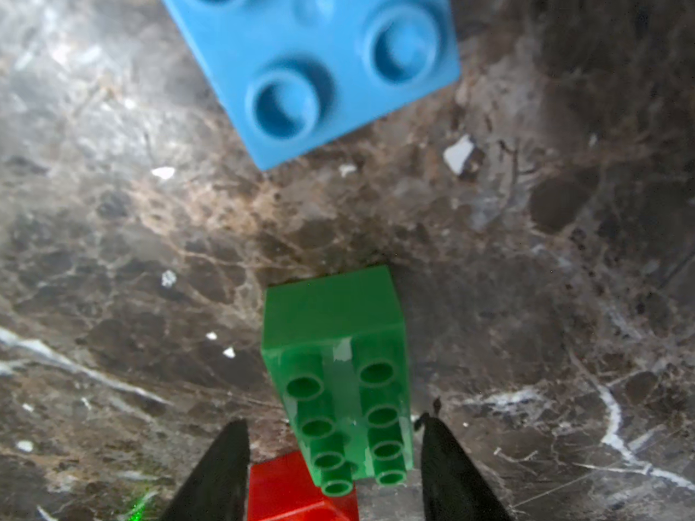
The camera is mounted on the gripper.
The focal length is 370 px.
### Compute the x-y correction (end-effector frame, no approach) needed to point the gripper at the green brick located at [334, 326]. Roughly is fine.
Approximately 0 cm to the right and 3 cm up.

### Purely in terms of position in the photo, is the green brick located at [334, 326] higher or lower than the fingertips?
The green brick located at [334, 326] is higher in the photo.

